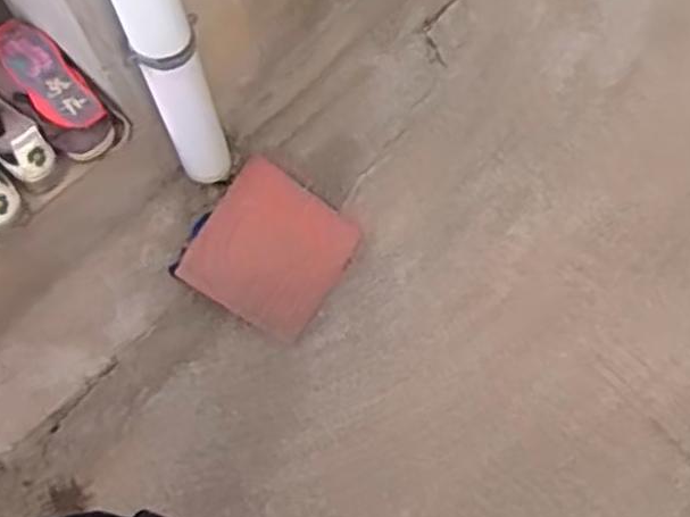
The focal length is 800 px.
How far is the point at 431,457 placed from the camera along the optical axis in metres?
1.37

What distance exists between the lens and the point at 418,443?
4.524 ft

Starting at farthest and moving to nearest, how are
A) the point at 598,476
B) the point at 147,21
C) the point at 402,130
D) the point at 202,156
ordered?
the point at 402,130 > the point at 598,476 > the point at 202,156 > the point at 147,21

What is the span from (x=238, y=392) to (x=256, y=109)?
0.50m

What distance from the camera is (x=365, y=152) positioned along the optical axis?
146.6 centimetres

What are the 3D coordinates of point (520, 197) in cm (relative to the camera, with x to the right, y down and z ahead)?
(32.3, -11.3, 145.8)

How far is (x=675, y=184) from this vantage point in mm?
1433

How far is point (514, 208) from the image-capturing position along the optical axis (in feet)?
4.77

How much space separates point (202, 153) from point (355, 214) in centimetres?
36.7

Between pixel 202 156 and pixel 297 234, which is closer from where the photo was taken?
pixel 202 156

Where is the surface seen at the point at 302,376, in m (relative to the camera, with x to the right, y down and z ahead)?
(-0.074, 0.211, 1.425)

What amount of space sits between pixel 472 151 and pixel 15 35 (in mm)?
779

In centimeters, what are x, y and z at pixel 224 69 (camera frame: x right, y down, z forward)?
(-17.8, -28.1, 120.1)

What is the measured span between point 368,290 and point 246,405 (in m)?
0.30

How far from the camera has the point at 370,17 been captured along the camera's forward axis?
142.9 centimetres

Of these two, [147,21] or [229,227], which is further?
[229,227]

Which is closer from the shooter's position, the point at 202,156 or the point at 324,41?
the point at 202,156

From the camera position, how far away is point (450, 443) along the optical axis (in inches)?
53.83

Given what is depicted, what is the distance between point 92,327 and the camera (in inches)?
50.82

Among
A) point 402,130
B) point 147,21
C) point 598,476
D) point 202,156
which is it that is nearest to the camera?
point 147,21

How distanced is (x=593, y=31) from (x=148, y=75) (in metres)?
0.88

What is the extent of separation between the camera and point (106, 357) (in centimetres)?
129.9

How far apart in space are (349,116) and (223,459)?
65.7 cm
